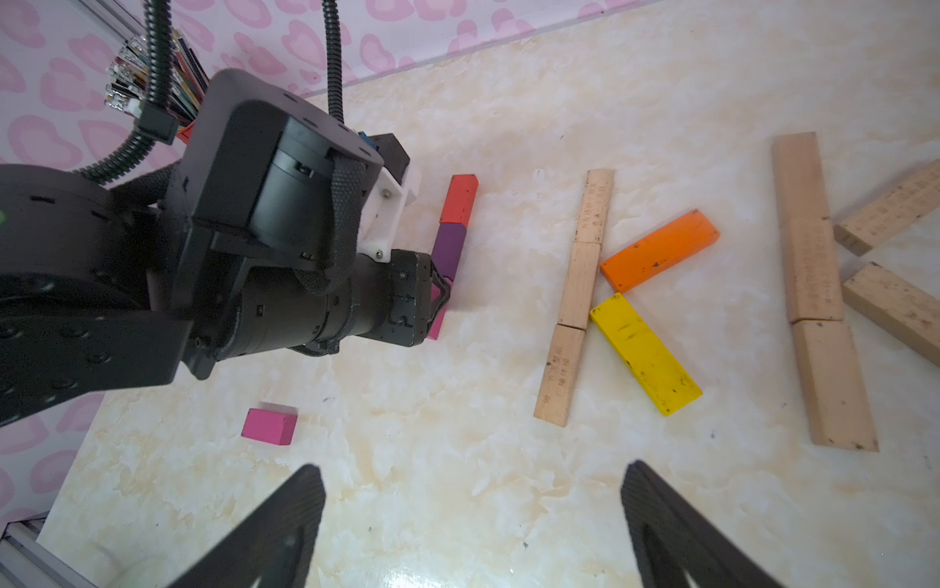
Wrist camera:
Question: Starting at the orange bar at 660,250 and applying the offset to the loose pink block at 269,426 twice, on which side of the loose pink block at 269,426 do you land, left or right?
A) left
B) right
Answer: A

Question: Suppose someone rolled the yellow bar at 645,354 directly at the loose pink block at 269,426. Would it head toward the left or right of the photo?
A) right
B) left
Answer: B

